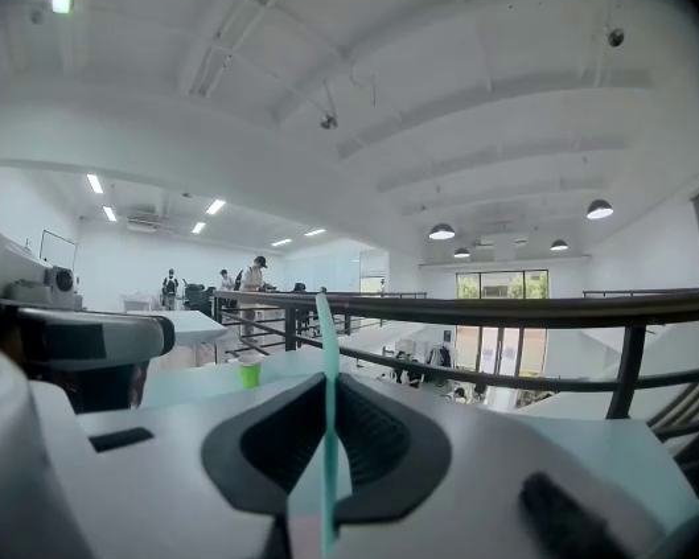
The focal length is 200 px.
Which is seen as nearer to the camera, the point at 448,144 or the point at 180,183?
the point at 180,183

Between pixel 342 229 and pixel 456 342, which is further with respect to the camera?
pixel 456 342

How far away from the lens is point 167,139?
57.57 inches

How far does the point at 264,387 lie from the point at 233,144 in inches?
118.68

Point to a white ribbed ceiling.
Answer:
(434, 99)

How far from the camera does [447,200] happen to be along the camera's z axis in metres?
5.05

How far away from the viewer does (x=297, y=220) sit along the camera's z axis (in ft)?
10.89

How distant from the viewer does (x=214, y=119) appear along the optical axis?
1.87 metres

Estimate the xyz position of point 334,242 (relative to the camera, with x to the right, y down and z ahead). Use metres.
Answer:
(-0.429, -1.118, 5.921)

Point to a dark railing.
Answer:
(539, 316)

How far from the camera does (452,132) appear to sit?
2.89 m

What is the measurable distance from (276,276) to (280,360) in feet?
17.69

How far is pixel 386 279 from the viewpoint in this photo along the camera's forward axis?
18.619ft

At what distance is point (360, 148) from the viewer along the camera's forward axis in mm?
3359

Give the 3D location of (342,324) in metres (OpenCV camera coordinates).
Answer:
(-0.162, 1.167, 5.089)

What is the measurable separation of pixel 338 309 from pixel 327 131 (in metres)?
3.44

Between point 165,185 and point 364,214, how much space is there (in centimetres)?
376.6

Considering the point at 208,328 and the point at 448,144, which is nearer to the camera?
the point at 208,328

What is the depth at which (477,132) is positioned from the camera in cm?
278.6
